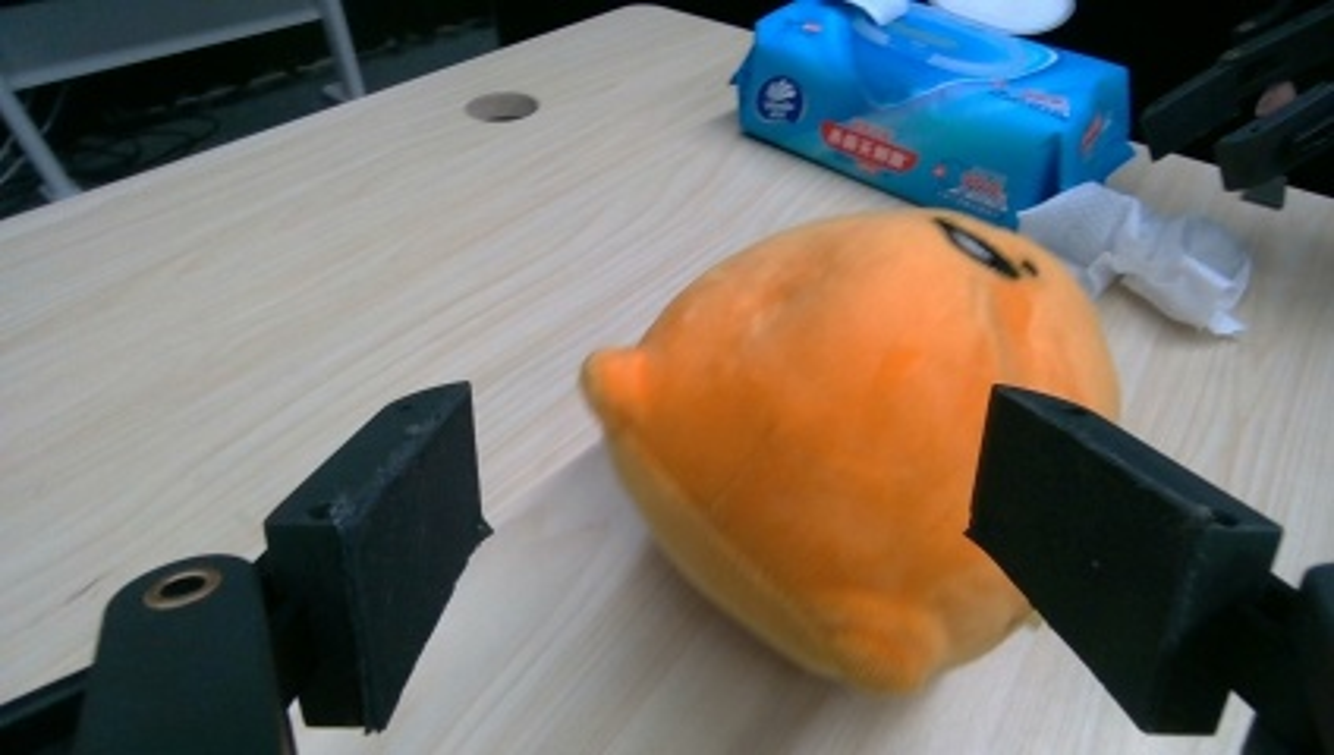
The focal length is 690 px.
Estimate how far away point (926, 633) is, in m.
0.14
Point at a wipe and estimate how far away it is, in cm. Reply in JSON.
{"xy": [1178, 259], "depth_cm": 30.9}
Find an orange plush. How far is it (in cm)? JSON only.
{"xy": [791, 407], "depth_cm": 14.8}
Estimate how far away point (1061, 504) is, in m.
0.08
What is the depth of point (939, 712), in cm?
19.3
